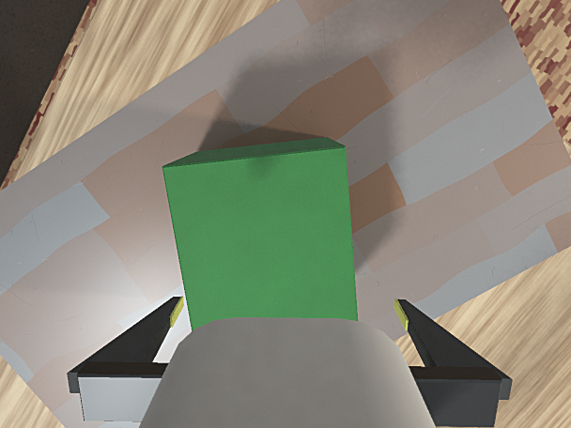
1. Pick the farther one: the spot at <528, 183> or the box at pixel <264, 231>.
The spot at <528, 183> is the farther one.
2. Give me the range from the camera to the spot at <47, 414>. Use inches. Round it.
Roughly 13 in from the viewpoint.
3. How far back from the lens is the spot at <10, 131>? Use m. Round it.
0.88 m from the camera.
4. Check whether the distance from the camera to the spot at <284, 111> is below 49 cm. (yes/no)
Yes
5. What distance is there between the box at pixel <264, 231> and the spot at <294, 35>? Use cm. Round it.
I get 14 cm.
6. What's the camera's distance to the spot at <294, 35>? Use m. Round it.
Estimated at 0.26 m.
